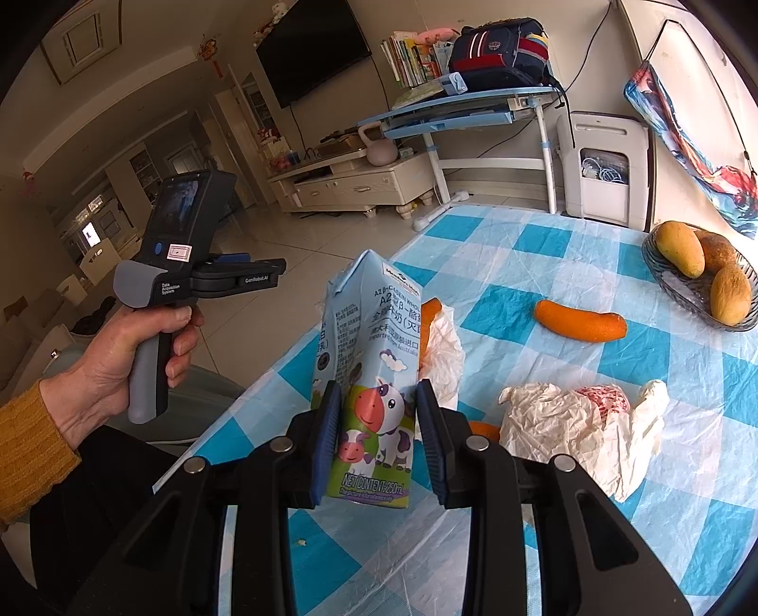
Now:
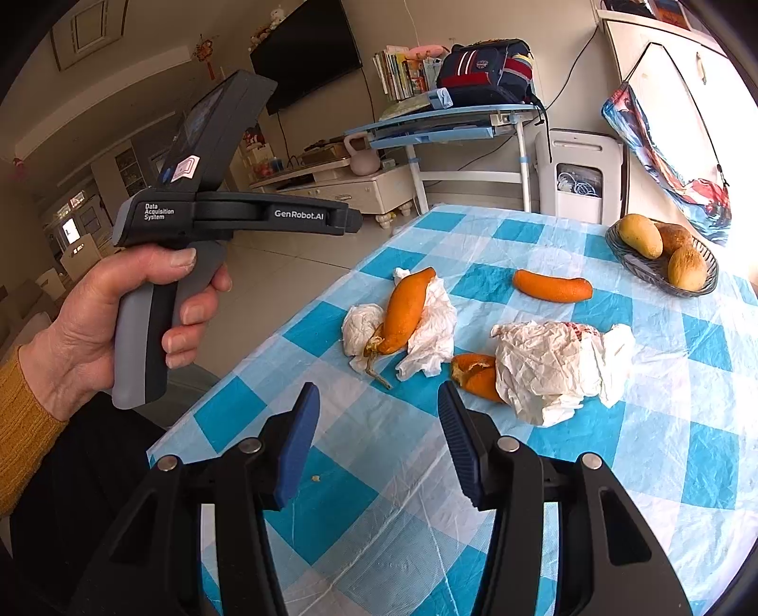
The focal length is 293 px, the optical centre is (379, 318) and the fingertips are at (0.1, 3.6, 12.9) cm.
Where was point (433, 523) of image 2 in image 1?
[412, 601]
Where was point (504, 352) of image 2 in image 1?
[509, 435]
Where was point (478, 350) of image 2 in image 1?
[485, 412]
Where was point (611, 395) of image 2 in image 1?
[629, 489]
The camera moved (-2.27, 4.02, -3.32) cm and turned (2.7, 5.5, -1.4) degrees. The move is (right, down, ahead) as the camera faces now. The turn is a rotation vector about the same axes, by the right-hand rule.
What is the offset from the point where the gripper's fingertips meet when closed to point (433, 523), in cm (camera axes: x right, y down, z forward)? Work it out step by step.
In image 1: (412, 601)
Lens distortion: too large to triangulate
Depth ~ 11.7 cm
Right of the camera ~ 2.7 cm
Down from the camera ~ 10.2 cm
From the fingertips = (right, down, depth) - fingertips = (2.7, 10.2, 11.7) - (0.1, 3.6, 12.9) = (2.6, 6.6, -1.2) cm
Would the fingertips close on that exact spot? no
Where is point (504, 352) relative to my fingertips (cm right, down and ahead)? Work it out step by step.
In image 1: (509, 435)
Lens distortion: too large to triangulate
Depth ~ 15.0 cm
Right of the camera ~ 6.9 cm
Down from the camera ~ 1.9 cm
From the fingertips = (right, down, depth) - fingertips = (6.9, 1.9, 15.0) - (0.1, 3.6, 12.9) = (6.8, -1.7, 2.1) cm
Would the fingertips close on that exact spot? no
